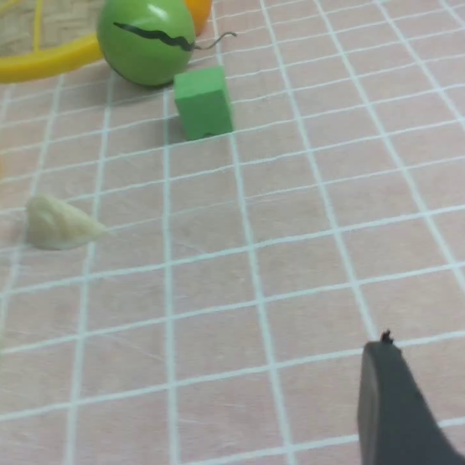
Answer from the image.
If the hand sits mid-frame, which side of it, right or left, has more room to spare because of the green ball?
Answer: right
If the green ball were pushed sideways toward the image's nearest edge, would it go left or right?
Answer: left
